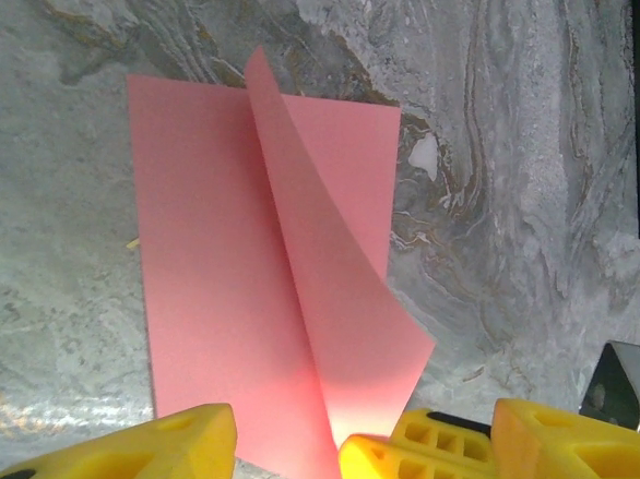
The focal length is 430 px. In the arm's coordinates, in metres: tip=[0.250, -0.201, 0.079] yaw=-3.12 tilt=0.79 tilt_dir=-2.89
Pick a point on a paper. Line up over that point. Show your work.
Paper: at (277, 321)
Spot straight below the gripper: (218, 330)
Offset right in the picture ≈ 0.022 m
Offset up in the picture ≈ -0.003 m
Picture right, in the arm's axes = (cos(yaw), sin(yaw)) = (cos(-3.12), sin(-3.12)) = (-1.000, -0.022)
Picture up, in the arm's axes = (-sin(yaw), cos(yaw)) = (0.022, -1.000)
Move = offset right · picture right + offset up · picture up = 0.022 · (-1.000, -0.022) + (-0.003) · (0.022, -1.000) = (-0.022, 0.003) m
New position = tip + move = (0.250, -0.201) + (-0.022, 0.003) = (0.228, -0.198) m
Length of the move = √((-0.022)² + 0.003²) = 0.022 m
Already lined up (within 0.02 m)? 0.022 ≥ 0.02, so no
